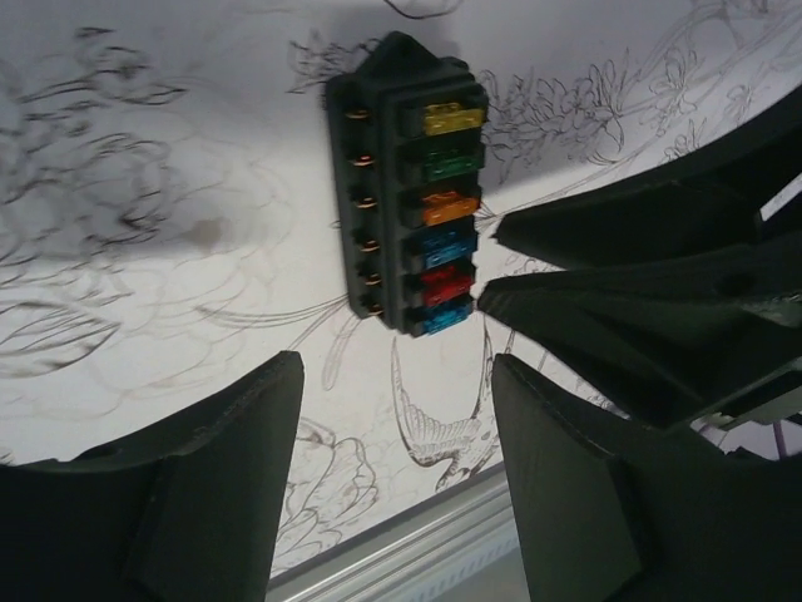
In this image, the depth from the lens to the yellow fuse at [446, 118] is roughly 14.6 centimetres.
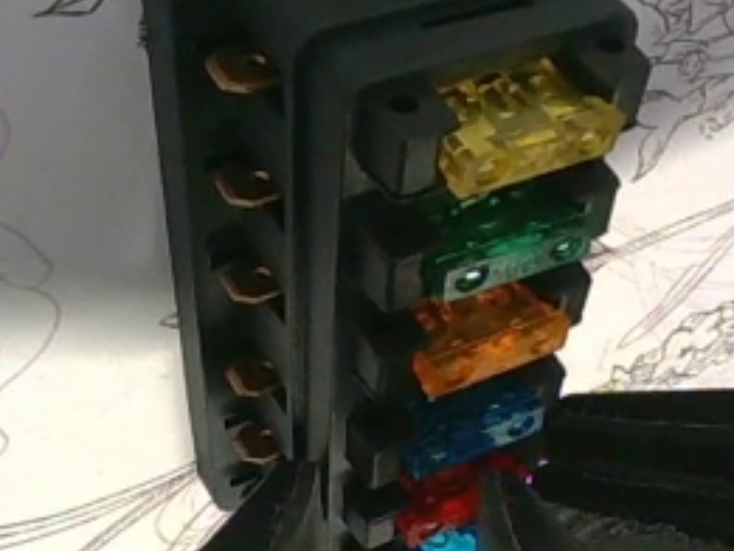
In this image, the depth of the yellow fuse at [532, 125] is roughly 10.7 centimetres.
